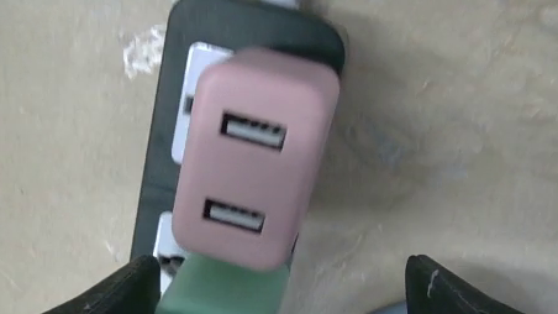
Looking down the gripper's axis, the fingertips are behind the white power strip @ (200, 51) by 4.1 centimeters.
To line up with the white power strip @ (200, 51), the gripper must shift left.
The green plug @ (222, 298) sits 3.1 centimeters from the gripper's fingertips.
